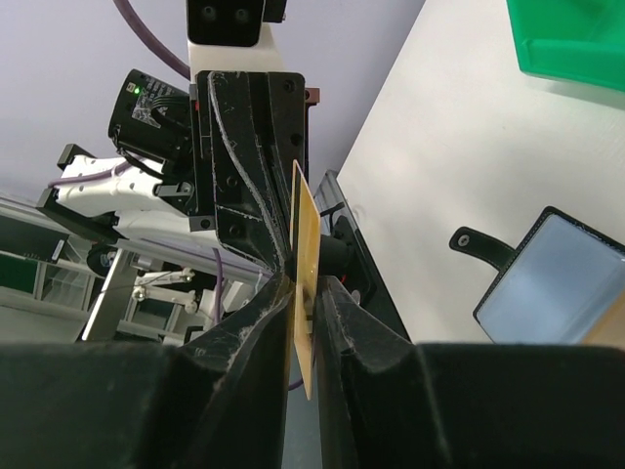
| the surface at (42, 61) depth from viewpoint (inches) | 24.7 |
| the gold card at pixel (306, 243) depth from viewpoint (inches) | 5.3 |
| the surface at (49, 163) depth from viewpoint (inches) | 28.0 |
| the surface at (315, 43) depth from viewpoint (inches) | 27.0 |
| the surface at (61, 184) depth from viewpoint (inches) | 17.8 |
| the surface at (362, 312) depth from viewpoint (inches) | 3.9 |
